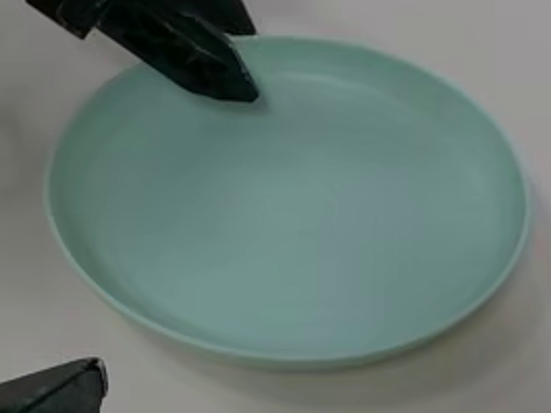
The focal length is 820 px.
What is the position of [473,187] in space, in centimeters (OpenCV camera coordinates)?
(8.2, -0.7, 34.5)

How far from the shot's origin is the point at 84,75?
38.7 centimetres

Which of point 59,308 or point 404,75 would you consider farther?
point 404,75

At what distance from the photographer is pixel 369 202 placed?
13.22 inches

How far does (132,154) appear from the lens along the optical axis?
0.345 m

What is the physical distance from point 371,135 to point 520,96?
0.085 meters

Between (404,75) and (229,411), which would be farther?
(404,75)

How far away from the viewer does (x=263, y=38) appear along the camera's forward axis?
0.386 meters

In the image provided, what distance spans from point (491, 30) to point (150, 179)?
0.673 ft

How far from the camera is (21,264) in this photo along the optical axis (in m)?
0.307

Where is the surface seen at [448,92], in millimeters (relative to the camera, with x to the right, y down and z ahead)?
(75, -49, 364)

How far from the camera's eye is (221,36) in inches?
14.18

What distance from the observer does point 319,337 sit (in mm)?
287

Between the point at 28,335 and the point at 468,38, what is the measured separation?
0.878ft

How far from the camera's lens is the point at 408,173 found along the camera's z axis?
0.349 meters

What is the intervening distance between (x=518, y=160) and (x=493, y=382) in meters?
0.100

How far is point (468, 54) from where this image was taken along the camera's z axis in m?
0.419

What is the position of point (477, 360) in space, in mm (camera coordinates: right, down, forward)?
(71, 54, 285)

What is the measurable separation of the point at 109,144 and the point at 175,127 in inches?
1.21

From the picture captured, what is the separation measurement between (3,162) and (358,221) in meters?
0.148
